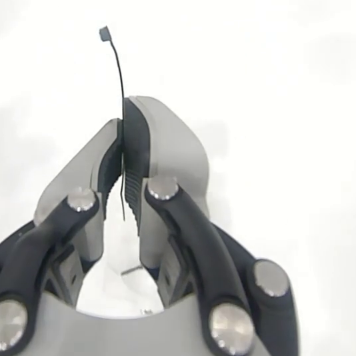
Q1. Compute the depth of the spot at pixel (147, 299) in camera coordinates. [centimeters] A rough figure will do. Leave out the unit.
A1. 32

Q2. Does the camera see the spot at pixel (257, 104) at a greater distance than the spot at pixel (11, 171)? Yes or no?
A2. no

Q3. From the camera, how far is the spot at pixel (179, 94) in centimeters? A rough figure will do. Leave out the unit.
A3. 29

